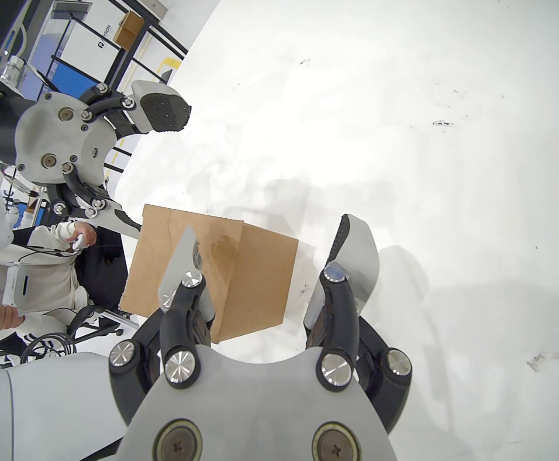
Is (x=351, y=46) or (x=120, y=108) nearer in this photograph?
(x=120, y=108)

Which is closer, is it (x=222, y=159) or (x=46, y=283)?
(x=222, y=159)

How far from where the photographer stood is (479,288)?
0.378 feet

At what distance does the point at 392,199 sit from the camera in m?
0.156

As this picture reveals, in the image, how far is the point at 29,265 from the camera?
692 mm

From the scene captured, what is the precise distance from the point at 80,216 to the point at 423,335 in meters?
0.268

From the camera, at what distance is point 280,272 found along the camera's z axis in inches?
7.13

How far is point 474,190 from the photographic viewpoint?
125mm

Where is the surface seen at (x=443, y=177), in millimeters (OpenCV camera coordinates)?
(126, -34, 137)

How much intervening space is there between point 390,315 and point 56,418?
47.7 centimetres

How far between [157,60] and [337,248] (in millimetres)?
3614

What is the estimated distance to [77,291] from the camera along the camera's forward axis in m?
0.742

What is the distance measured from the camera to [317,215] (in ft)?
0.635

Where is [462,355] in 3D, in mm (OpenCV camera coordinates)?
(120, 78, 113)

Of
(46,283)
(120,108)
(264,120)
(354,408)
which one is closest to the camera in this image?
(354,408)

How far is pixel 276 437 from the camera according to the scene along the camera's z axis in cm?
4.5

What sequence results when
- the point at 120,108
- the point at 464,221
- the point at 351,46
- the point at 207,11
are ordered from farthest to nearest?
the point at 207,11 → the point at 351,46 → the point at 120,108 → the point at 464,221

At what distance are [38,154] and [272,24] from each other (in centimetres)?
34.5

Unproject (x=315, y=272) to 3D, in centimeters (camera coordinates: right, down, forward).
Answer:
(4.4, 4.1, 18.4)

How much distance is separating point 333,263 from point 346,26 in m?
0.281

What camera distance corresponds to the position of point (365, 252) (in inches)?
3.14

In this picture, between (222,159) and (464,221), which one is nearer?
(464,221)

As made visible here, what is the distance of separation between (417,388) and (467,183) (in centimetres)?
13.8
